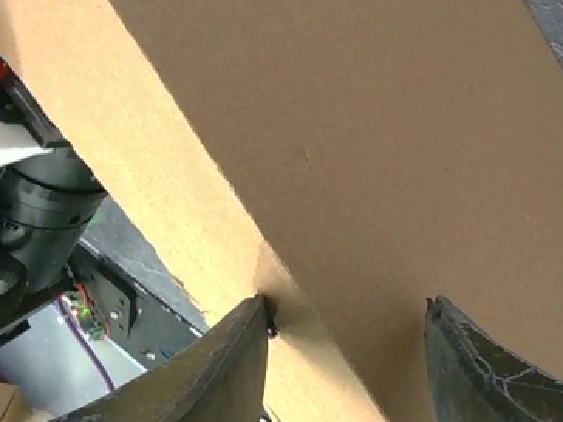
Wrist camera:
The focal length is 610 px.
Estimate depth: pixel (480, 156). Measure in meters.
0.193 meters

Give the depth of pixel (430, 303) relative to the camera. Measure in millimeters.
135 millimeters

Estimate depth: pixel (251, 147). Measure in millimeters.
141 millimeters

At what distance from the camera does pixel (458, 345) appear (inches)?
4.1 inches

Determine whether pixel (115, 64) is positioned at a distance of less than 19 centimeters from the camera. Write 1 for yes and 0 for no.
1

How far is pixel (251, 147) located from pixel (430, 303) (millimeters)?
55 millimeters

